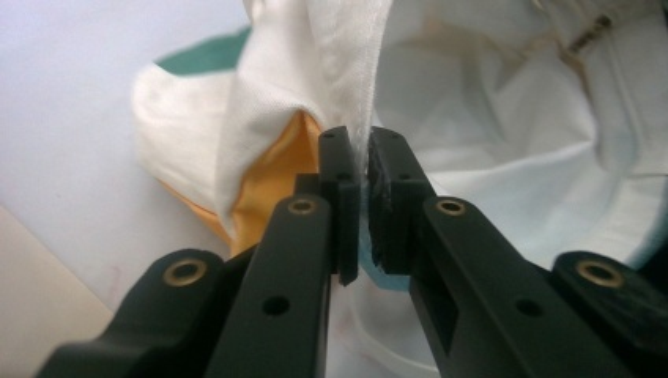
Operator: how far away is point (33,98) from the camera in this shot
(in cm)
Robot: 23.2 cm.
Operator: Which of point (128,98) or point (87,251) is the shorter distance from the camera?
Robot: Point (87,251).
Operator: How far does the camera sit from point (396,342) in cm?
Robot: 19.2 cm.
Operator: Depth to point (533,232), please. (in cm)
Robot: 18.1 cm.
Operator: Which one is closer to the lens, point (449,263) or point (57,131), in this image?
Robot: Point (449,263).
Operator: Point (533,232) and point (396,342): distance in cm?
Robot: 9.6 cm.
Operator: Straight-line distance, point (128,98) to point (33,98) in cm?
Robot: 5.9 cm.
